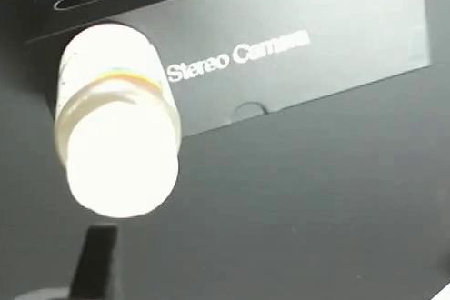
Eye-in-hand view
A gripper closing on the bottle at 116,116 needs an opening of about 4.9 centimeters.
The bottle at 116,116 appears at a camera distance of 24.8 centimeters.
